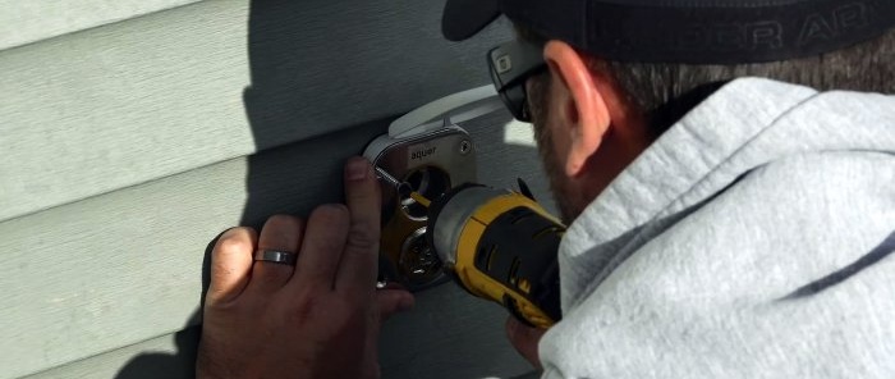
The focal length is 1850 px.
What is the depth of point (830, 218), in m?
0.864
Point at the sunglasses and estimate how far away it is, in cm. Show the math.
Position in the image: (515, 74)
Edges: (515, 41), (515, 118)
Apparent size = 118 - 41 = 77 px
True size ~ 4.2 cm
Distance from the camera = focal length * true size / apparent size = 1850 * 4.2 / 77 = 100.9 cm
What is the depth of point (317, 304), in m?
1.174
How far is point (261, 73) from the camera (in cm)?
107.2
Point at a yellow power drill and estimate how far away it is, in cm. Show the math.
Position in the image: (499, 249)
Edges: (414, 192), (560, 311)
Apparent size = sqrt((560 - 414)**2 + (311 - 192)**2) = 188 px
True size ~ 11.4 cm
Distance from the camera = focal length * true size / apparent size = 1850 * 11.4 / 188 = 112.2 cm
